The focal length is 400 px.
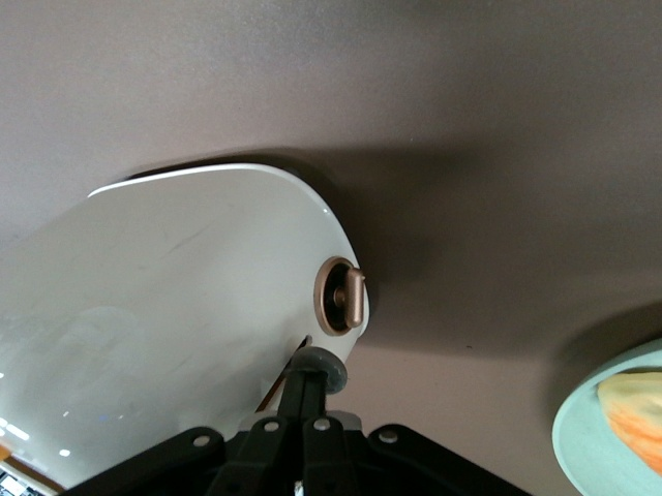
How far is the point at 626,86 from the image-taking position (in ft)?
0.455

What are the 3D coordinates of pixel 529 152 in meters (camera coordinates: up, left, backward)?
(0.040, -0.080, -0.165)

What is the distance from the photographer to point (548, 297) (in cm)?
20.1

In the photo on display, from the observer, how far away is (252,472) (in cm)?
8.2

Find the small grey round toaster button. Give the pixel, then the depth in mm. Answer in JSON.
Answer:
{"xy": [333, 371], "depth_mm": 156}

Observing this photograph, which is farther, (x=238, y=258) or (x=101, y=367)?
(x=238, y=258)

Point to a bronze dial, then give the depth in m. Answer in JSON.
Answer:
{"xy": [341, 297], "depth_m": 0.196}

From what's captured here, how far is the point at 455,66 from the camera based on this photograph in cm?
15.8

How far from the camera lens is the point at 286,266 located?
0.175 metres

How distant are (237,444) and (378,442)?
37 millimetres

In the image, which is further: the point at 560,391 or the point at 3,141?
the point at 3,141

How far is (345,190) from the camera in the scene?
0.215 metres

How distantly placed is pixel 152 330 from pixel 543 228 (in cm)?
16.8

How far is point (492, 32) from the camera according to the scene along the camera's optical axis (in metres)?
0.146

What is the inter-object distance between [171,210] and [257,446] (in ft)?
0.418

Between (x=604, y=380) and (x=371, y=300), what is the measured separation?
0.431 feet

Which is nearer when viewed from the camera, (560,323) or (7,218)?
(560,323)

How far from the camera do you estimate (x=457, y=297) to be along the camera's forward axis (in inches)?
8.90

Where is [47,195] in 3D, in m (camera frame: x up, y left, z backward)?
(0.048, 0.262, -0.358)
